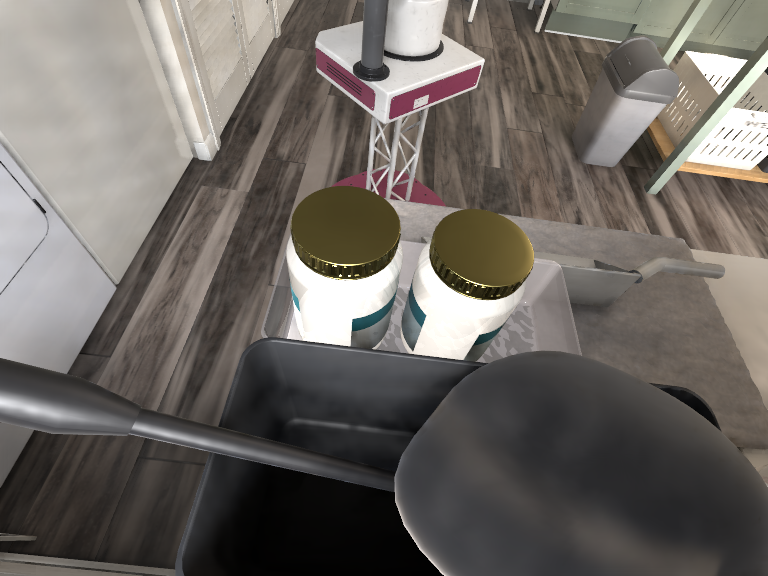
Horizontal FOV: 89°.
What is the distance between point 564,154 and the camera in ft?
6.690

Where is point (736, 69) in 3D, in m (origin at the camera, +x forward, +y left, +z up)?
(1.936, -1.739, 1.078)

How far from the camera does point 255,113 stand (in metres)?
1.969

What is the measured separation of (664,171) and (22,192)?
2.341 m

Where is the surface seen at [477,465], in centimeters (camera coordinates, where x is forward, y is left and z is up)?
(22.5, -5.4, -10.2)

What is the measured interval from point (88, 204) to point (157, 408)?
24.37 inches

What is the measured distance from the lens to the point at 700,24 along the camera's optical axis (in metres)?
2.765

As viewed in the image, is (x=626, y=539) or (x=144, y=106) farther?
(x=144, y=106)

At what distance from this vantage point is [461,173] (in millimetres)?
1864

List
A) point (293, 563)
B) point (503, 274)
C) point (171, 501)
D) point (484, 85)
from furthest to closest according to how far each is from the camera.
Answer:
1. point (484, 85)
2. point (171, 501)
3. point (293, 563)
4. point (503, 274)

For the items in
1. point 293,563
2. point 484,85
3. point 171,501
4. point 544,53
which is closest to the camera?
point 293,563

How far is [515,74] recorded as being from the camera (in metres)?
2.483

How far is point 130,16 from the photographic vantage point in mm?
1203

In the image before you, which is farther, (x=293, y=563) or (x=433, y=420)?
(x=293, y=563)

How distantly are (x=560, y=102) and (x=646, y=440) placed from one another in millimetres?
2595

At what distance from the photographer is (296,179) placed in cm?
172.4

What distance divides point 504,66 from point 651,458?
2.841m

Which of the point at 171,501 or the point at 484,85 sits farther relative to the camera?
the point at 484,85

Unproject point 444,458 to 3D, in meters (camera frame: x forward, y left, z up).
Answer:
(0.233, -0.036, -0.101)

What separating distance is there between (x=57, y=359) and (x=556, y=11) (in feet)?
11.263

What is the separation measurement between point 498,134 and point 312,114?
3.215 feet

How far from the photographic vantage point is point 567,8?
273.0cm

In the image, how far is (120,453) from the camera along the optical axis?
3.433 ft
